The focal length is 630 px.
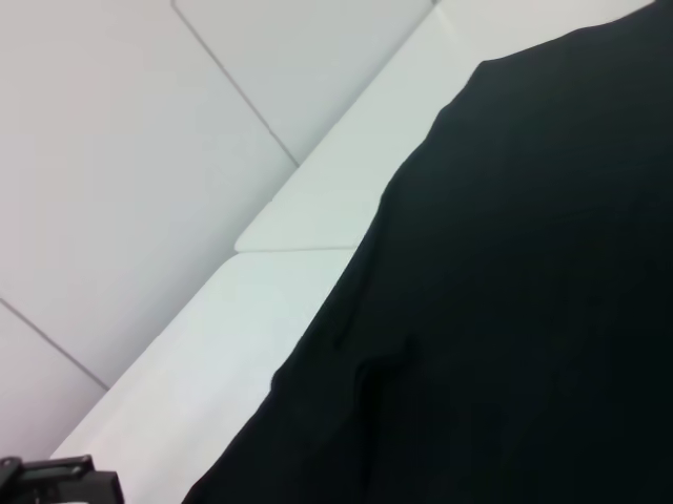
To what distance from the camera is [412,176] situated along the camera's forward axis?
64.2cm

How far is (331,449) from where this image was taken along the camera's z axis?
0.42 meters

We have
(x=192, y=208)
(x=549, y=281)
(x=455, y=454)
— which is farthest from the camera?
(x=192, y=208)

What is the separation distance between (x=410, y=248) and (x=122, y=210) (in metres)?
0.41

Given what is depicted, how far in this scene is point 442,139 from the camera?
2.189ft

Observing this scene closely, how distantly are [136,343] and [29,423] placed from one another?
0.482ft

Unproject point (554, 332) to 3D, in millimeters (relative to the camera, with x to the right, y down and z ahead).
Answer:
(126, 47, 380)

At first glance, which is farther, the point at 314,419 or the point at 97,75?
the point at 97,75

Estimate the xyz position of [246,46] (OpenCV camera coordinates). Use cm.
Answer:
(-13.2, -28.4, 87.6)

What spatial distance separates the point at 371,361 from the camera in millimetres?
460

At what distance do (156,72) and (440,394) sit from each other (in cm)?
59.2

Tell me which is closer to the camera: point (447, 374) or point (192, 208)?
point (447, 374)

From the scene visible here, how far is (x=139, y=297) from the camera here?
0.81 metres

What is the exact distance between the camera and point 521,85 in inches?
25.76

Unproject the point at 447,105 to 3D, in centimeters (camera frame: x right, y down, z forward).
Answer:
(12.0, -17.1, 73.3)

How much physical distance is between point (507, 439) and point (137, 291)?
0.59 metres

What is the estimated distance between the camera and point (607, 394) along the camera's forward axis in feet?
1.08

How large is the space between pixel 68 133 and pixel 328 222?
1.058ft

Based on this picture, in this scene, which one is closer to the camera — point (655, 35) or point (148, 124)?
point (655, 35)

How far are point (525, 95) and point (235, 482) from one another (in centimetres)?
44.7

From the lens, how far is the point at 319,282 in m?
0.61

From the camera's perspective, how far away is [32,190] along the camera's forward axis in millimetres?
729

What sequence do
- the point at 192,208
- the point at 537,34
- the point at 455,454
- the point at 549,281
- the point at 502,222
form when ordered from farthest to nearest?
1. the point at 192,208
2. the point at 537,34
3. the point at 502,222
4. the point at 549,281
5. the point at 455,454
